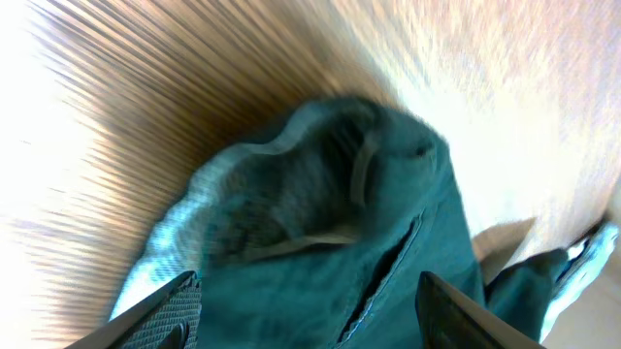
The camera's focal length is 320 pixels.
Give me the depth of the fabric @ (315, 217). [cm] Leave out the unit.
12.1
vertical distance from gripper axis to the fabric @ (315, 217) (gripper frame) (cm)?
0.5 up
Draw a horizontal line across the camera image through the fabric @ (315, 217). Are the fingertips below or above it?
below
